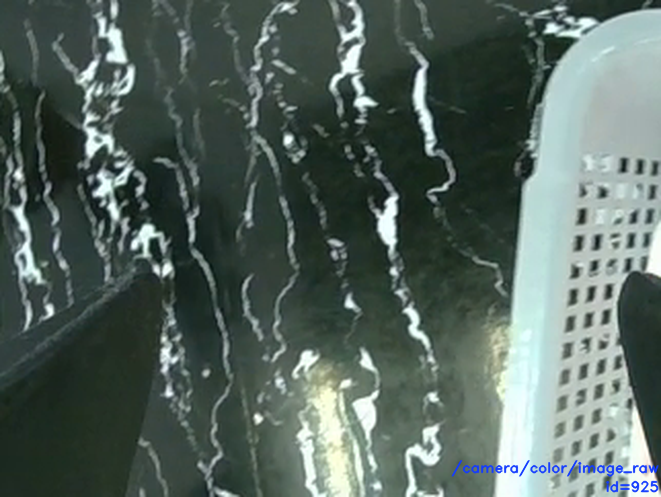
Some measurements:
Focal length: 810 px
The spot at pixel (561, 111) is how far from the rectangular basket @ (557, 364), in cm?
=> 9.5 centimeters
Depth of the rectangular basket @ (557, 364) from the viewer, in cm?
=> 30.1 centimeters
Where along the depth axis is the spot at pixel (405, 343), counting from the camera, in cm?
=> 45.0 centimeters
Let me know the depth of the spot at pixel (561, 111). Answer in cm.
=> 28.5 centimeters
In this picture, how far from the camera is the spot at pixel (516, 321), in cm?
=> 29.9 centimeters
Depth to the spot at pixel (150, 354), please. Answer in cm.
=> 14.8 centimeters
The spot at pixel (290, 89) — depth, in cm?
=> 48.4 centimeters
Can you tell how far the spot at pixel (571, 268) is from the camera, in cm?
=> 30.4 centimeters
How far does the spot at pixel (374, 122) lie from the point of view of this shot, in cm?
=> 45.2 centimeters
